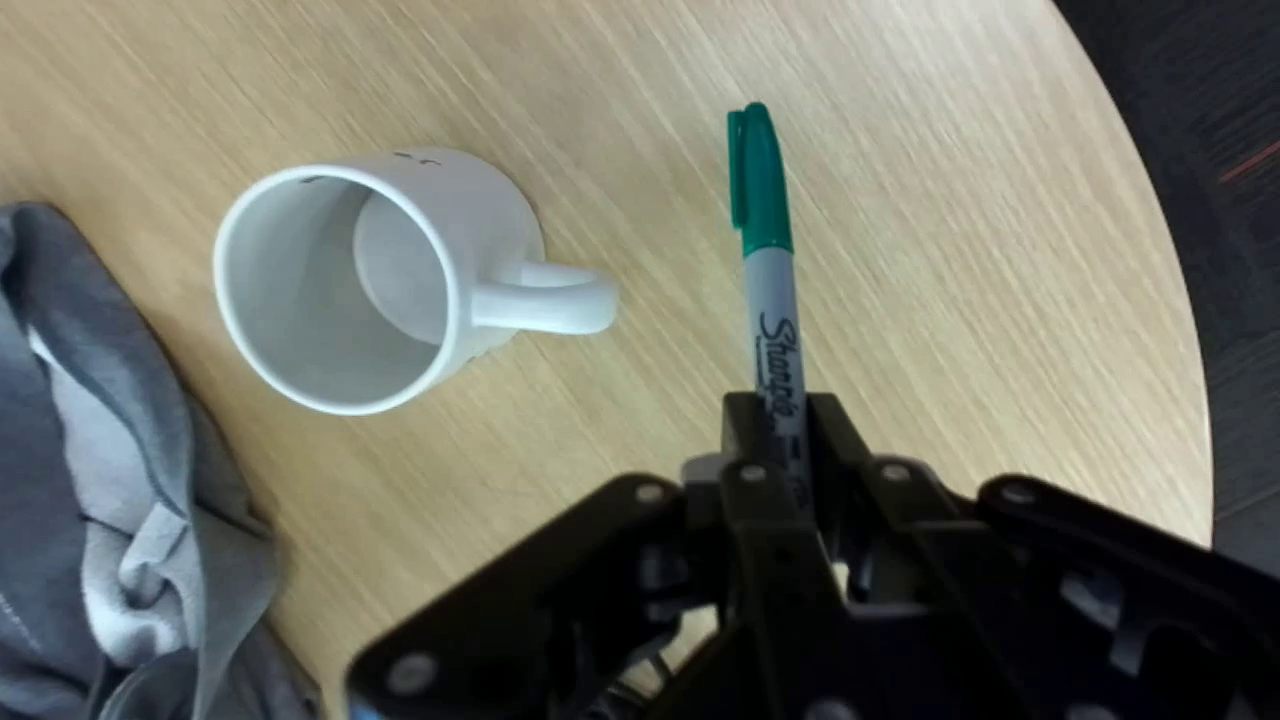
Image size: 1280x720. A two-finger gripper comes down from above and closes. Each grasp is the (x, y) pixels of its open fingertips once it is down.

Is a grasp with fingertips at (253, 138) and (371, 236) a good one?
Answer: Yes

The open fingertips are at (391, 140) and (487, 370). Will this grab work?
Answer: Yes

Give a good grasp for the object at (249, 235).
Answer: [[385, 142], [478, 373]]

